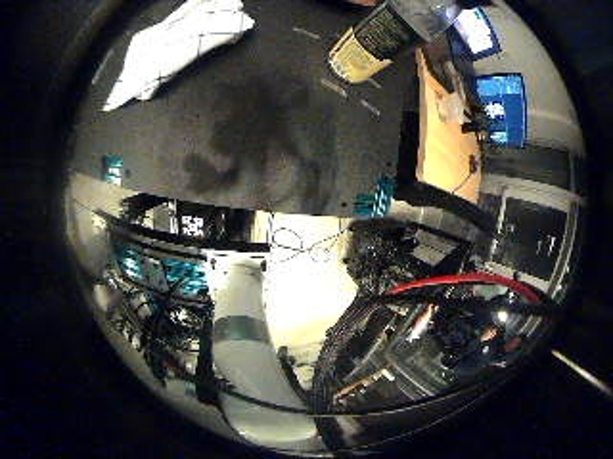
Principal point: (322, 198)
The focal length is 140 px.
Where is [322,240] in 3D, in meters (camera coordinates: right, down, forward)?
(-0.032, 0.412, 1.254)

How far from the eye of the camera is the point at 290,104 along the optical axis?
0.181 meters

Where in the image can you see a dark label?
(376,41)

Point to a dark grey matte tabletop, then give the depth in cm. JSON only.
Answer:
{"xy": [278, 115], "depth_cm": 17.8}

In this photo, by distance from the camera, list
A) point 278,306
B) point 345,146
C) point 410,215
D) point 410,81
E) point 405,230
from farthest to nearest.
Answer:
point 410,215 > point 405,230 > point 278,306 > point 410,81 > point 345,146

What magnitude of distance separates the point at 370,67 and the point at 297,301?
1.731m

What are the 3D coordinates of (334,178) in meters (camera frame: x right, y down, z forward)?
(0.013, -0.024, 0.227)

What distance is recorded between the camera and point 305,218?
1154 millimetres

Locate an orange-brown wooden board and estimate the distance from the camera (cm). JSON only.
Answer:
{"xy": [445, 131], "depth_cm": 41.0}

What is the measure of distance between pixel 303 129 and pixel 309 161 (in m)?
0.048

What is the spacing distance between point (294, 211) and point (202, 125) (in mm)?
177

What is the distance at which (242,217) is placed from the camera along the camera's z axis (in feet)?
1.972

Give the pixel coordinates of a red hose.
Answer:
(468, 280)

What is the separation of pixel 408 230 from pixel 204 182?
1808 mm

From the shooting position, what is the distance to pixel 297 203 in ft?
0.683

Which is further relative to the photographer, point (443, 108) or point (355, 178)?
point (443, 108)

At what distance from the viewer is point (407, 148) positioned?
2.693ft

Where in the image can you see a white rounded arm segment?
(244,345)

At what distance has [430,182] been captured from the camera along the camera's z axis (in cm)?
39.4

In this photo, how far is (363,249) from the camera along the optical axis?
1.153 meters

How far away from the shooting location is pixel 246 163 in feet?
0.560

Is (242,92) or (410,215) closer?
(242,92)
